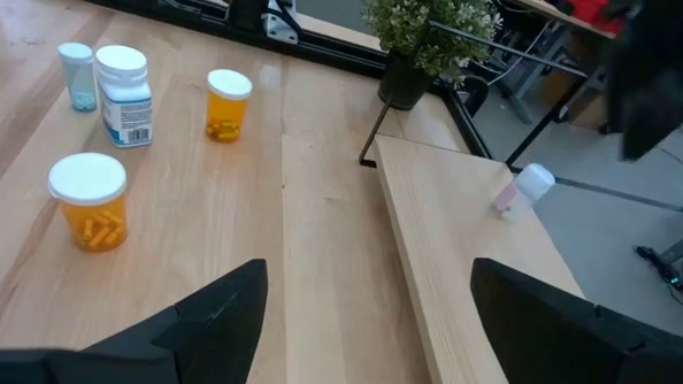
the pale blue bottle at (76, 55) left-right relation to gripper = Left.
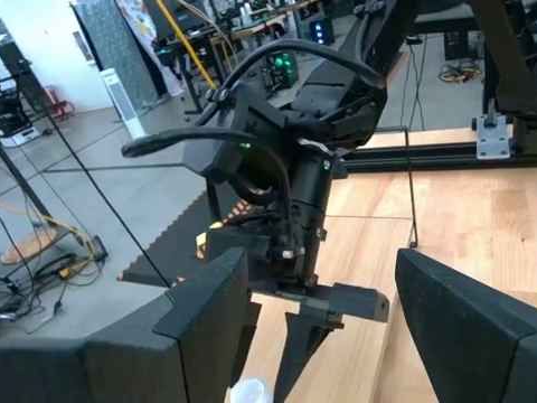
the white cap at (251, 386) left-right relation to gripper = Left.
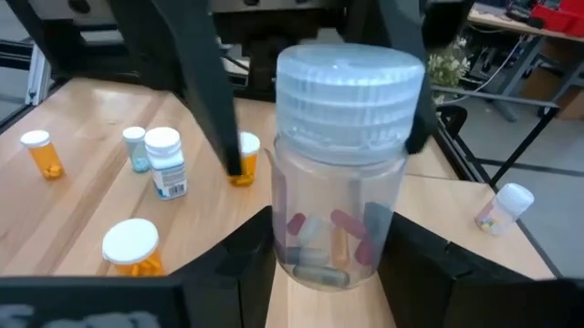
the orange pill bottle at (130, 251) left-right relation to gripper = Left.
